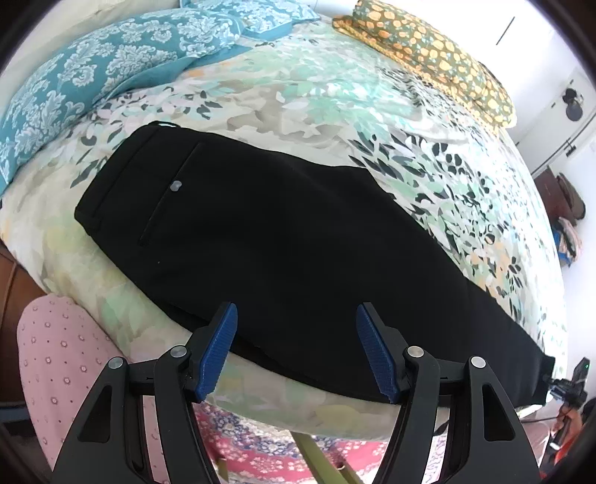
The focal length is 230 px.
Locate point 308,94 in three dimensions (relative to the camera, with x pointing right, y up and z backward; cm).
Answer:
(2.7, 30.8, -39.3)

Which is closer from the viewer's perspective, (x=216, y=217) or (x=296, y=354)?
(x=296, y=354)

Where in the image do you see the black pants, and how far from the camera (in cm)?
(282, 238), 22.9 cm

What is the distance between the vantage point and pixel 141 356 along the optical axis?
15.8 centimetres

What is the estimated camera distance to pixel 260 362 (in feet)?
0.59

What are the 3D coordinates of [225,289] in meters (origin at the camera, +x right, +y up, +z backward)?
(-0.062, -0.039, -0.197)

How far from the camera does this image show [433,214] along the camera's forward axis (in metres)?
0.33

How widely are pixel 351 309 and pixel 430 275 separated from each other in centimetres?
11.9

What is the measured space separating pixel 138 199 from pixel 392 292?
0.946 feet

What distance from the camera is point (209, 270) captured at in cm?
20.0

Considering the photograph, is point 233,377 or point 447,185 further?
point 447,185

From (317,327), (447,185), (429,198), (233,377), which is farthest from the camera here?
(447,185)

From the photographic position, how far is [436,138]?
0.46 meters

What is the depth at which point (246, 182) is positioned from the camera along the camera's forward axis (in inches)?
9.06

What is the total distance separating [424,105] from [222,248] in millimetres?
720

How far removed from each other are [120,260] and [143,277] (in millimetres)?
35

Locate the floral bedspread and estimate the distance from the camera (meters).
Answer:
[298, 104], 0.371 meters

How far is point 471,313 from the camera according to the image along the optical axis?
249mm

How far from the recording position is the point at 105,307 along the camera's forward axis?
6.24 inches
